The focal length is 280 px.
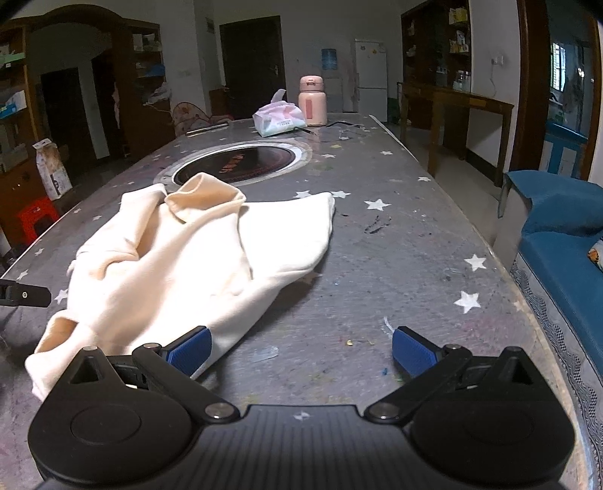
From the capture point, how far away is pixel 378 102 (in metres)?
3.81

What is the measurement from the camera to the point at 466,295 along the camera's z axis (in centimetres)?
19.1

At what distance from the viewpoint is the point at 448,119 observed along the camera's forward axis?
2.71 m

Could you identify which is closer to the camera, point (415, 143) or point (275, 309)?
point (275, 309)

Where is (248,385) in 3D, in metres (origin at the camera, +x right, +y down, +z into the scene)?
(-0.031, 0.072, 0.150)

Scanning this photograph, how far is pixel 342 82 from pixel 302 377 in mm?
4878

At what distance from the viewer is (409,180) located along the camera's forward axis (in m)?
0.37

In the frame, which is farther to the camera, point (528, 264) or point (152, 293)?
point (528, 264)

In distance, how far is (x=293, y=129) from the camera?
26.41 inches

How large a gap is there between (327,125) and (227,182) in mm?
449

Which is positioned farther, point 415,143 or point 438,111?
point 415,143

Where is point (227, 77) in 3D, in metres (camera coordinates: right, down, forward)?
(-1.274, -3.161, 3.948)

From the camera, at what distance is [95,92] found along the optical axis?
10.055ft

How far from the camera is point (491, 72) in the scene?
64.66 inches

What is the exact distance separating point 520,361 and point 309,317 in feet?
0.46

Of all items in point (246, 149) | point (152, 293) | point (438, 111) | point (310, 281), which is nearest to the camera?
point (152, 293)

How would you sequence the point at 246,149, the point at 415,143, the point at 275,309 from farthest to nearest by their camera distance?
the point at 415,143
the point at 246,149
the point at 275,309

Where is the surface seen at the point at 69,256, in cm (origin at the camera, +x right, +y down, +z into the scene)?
(-31.3, -0.6, 28.2)

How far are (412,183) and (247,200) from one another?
232 mm

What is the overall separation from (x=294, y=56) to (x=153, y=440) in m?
5.08

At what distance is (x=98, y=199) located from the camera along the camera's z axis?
45.3cm

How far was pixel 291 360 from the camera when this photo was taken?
16.2 cm

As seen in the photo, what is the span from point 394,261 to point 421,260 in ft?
0.09
